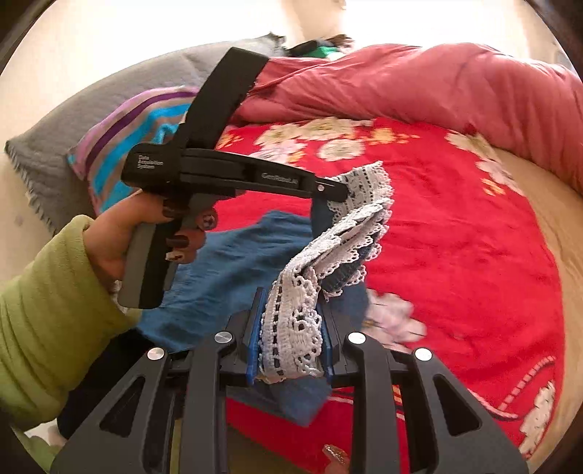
Q: Along the camera's viewing axis, how much farther is the surface at (180,304) than the surface at (288,341)? Round it. Answer in a sentence.
A: I'd say 7 in.
Q: how far the surface at (260,178) from the surface at (292,342)
Round it. Tell me briefly.
A: Close to 3 in.
Q: The surface at (292,342) or the surface at (351,90): which one is farther away from the camera? Tell me briefly.
A: Probably the surface at (351,90).
Q: In this picture, how far from the camera is the surface at (338,202)? Round it. Tell me briefly.
A: 8 in, roughly.
